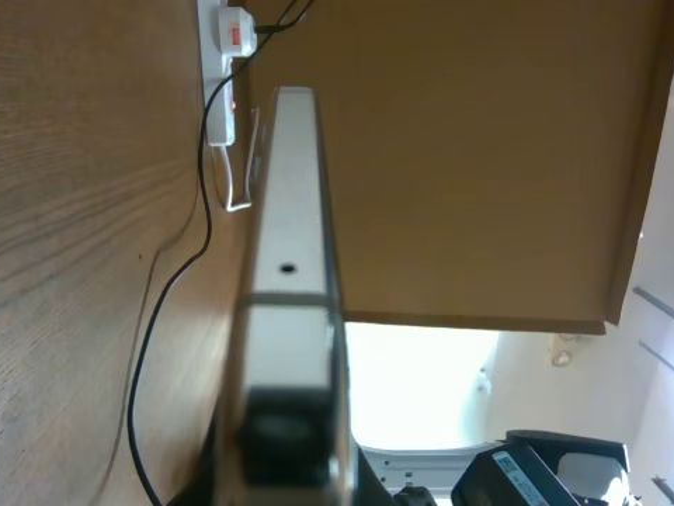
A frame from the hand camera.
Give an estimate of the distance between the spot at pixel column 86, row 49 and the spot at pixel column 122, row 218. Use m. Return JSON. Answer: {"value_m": 0.104}
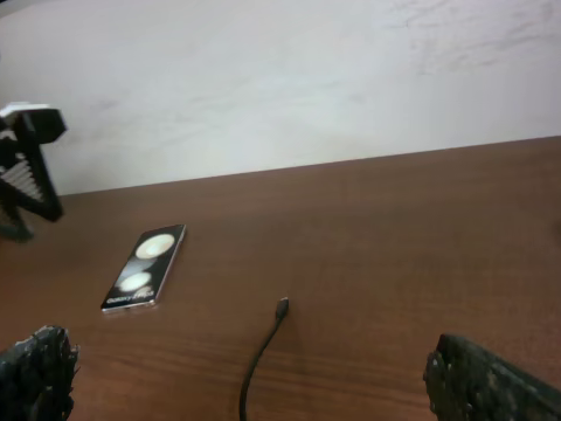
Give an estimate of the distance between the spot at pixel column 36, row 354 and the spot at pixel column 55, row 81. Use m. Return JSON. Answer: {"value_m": 0.798}
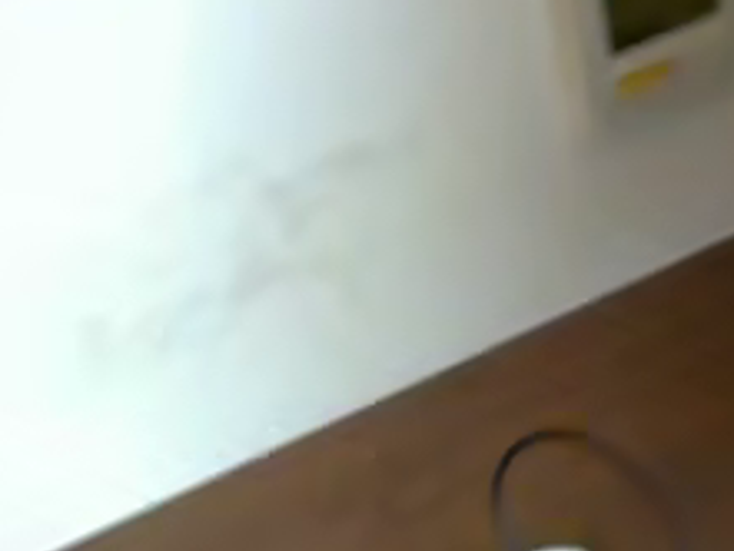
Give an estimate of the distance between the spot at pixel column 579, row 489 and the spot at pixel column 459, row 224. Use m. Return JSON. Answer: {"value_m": 0.191}
